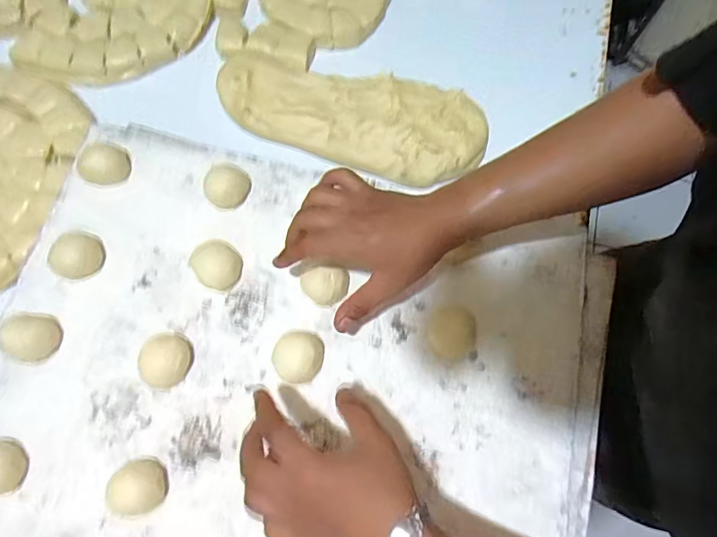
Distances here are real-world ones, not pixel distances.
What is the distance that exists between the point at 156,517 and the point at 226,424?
9.5 cm

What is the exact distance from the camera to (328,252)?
413 millimetres

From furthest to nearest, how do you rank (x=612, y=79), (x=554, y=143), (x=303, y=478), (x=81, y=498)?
(x=612, y=79) → (x=81, y=498) → (x=554, y=143) → (x=303, y=478)

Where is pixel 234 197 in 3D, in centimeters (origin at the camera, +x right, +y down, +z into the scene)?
(-13.4, -7.8, 53.7)

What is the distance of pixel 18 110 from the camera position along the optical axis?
64.3cm

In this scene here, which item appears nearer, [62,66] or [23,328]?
[23,328]

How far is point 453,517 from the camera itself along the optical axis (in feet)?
1.457

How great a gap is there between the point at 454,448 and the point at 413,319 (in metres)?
0.130

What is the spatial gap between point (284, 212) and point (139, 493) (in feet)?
0.995

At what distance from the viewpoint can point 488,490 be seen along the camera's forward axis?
17.93 inches

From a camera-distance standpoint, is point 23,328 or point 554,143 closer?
point 554,143

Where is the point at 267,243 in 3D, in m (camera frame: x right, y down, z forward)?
(-0.098, -0.027, 0.529)

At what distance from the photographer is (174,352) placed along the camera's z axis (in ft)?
1.542

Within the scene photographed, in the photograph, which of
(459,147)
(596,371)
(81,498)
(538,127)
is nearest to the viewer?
(81,498)

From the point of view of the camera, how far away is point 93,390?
0.482 meters

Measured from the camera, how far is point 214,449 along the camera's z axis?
0.464m

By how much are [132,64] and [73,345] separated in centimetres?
39.8

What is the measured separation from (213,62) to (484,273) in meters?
0.480

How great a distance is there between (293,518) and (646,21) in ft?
6.556

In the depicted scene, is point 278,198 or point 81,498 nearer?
point 81,498

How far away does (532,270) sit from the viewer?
0.525m

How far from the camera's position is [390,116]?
63.7cm

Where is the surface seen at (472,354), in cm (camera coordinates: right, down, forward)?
(11.7, 8.7, 49.7)
